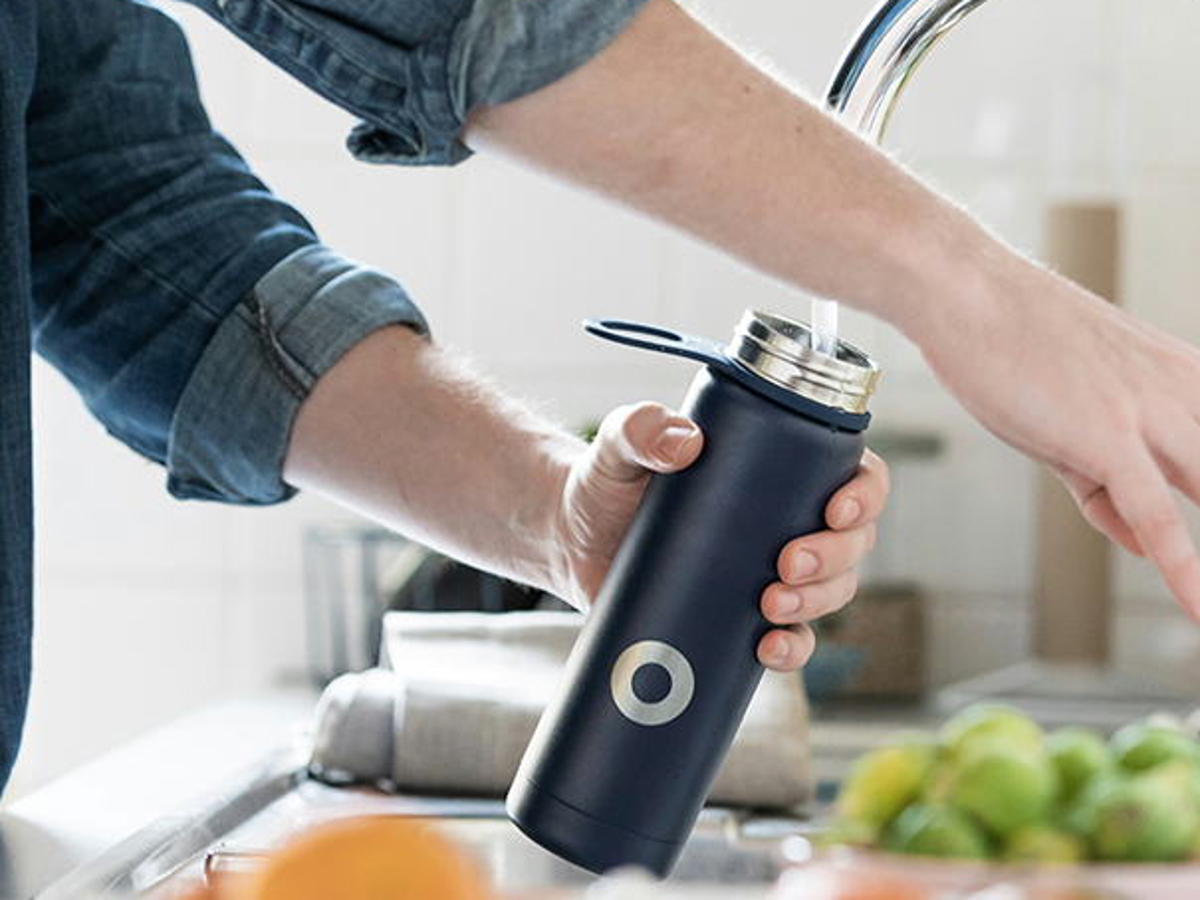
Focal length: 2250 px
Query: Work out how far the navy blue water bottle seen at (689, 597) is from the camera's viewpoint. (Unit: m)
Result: 0.907m.
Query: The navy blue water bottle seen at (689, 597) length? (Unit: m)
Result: 0.235m.
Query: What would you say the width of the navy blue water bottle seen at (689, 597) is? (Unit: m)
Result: 0.068m.
